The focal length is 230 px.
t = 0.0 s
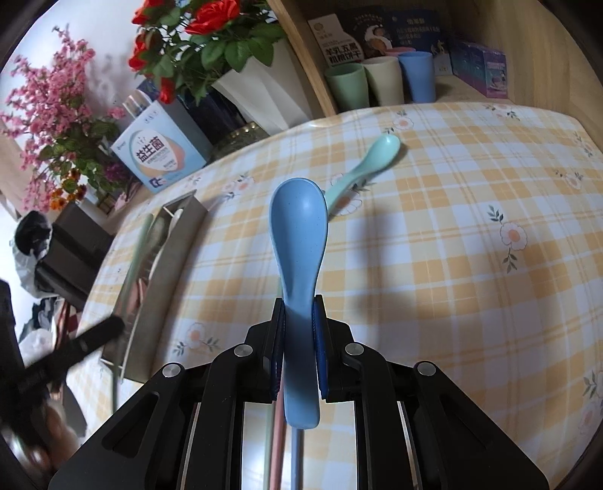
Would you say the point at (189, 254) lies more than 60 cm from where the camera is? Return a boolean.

false

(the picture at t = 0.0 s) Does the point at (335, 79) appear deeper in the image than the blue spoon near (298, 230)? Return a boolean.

true

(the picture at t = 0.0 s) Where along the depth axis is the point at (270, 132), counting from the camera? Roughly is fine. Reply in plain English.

42 cm from the camera.

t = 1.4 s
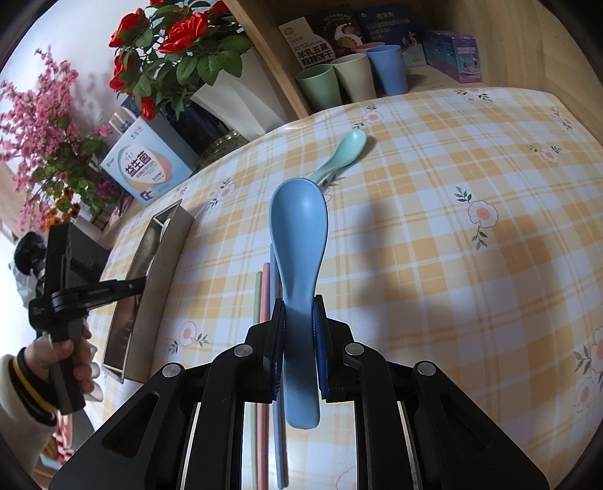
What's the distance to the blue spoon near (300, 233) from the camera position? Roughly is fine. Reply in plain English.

14 cm.

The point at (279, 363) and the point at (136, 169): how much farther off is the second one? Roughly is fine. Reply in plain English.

By about 47 cm.

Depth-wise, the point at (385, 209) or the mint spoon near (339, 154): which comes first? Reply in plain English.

The closer one is the point at (385, 209).

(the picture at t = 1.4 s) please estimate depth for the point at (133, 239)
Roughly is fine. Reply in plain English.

That's 48 cm.

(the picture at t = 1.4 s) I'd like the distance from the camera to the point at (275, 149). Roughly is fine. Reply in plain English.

About 36 cm from the camera.

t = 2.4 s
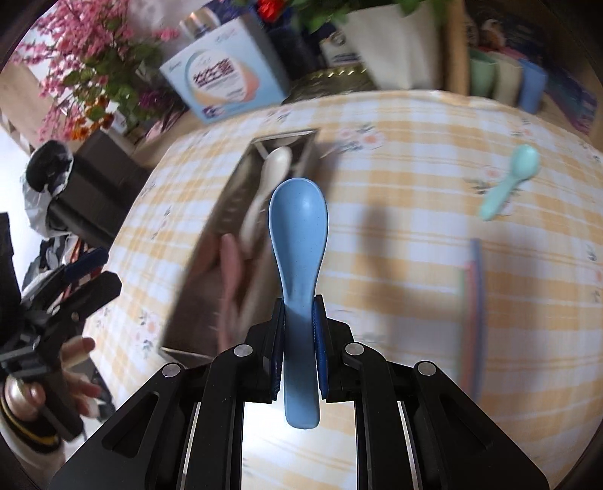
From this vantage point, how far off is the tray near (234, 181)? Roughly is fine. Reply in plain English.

It's roughly 26 cm from the lens.

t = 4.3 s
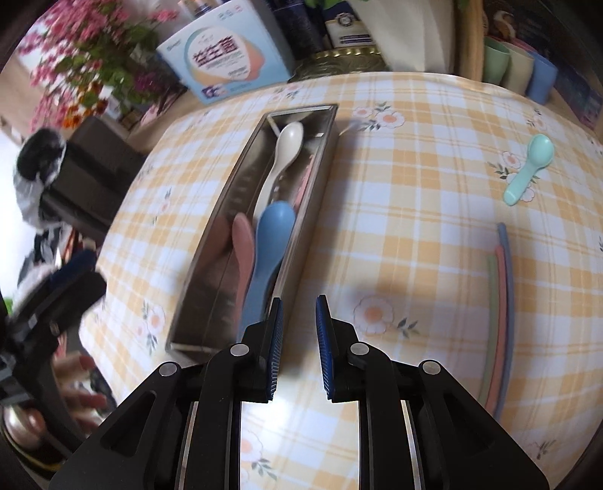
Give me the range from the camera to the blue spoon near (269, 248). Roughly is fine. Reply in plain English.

That's 19 cm.

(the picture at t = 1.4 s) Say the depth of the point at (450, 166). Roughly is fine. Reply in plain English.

It's about 20 cm away.

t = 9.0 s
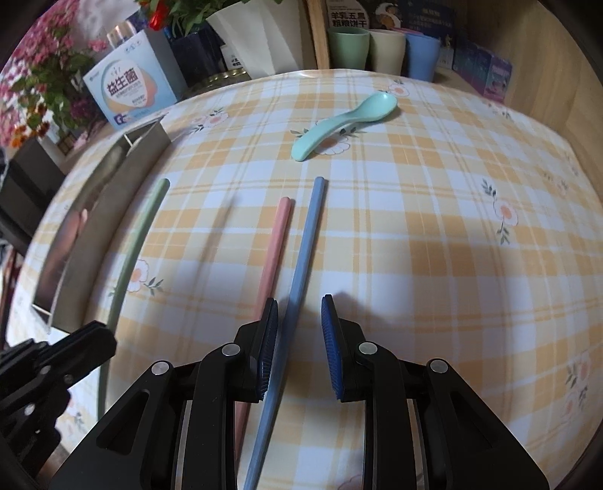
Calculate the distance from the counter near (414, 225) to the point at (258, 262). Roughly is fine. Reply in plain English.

11 cm or so.

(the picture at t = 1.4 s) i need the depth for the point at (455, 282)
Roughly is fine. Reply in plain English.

Estimated at 14 cm.

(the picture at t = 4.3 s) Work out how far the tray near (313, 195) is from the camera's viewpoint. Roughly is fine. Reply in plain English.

19 cm.

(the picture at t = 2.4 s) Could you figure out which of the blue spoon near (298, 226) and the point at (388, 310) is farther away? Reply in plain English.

The farther one is the point at (388, 310).

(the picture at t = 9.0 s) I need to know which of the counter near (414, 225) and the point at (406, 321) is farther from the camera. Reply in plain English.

the counter near (414, 225)

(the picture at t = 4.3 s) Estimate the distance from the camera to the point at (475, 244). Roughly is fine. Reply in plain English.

Around 16 cm.

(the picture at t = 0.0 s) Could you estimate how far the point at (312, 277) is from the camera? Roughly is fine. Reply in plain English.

Depth: 12 cm.

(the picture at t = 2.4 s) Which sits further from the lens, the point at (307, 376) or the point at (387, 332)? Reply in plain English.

The point at (387, 332) is further away.

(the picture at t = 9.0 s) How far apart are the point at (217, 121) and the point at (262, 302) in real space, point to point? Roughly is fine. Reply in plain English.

Looks like 26 cm.

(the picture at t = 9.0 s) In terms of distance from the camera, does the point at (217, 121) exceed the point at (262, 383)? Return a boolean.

true

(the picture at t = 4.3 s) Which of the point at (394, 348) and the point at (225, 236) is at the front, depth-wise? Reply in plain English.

The point at (394, 348).

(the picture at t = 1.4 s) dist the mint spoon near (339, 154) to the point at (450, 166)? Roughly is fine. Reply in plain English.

About 13 cm, straight-line.

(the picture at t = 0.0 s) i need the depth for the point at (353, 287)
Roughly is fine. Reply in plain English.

Roughly 18 cm from the viewpoint.

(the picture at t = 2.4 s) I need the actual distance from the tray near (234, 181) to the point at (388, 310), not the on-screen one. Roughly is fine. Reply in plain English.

Just about 22 cm.

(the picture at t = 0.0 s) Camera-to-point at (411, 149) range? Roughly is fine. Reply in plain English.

Depth: 25 cm.

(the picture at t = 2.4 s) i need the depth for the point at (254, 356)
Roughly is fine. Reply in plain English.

8 cm or so.

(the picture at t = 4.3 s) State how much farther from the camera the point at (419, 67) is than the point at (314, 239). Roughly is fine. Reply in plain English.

by 4 cm

